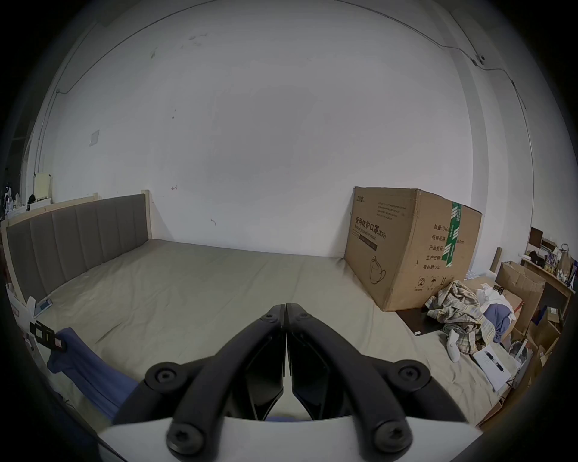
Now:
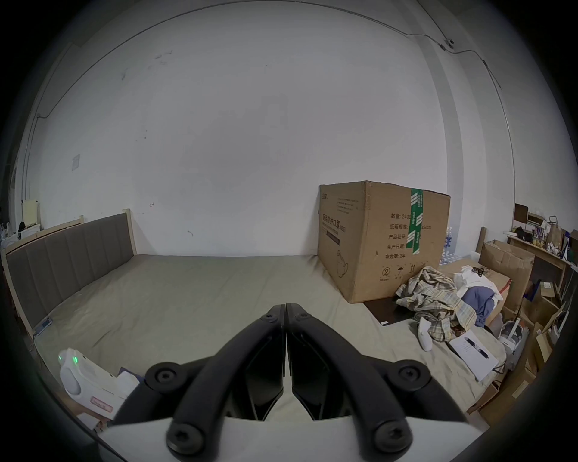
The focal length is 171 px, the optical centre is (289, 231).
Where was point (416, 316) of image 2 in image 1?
[445, 328]
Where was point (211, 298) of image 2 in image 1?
[239, 296]
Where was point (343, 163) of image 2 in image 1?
[379, 167]
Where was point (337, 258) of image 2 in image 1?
[372, 263]
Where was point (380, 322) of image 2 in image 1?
[414, 332]
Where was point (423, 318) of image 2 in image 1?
[452, 331]
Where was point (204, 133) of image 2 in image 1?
[239, 119]
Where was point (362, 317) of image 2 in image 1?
[396, 326]
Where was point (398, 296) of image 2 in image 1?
[427, 307]
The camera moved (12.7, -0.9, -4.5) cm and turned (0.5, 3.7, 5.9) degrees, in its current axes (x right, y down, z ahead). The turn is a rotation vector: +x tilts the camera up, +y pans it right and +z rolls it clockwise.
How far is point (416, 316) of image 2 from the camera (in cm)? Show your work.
Match in image 1: (445, 328)
Lens distortion: too large to triangulate
Estimated depth: about 49.2 cm
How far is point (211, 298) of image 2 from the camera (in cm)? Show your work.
Match in image 1: (239, 296)
Lens distortion: too large to triangulate
Estimated depth: about 65.7 cm
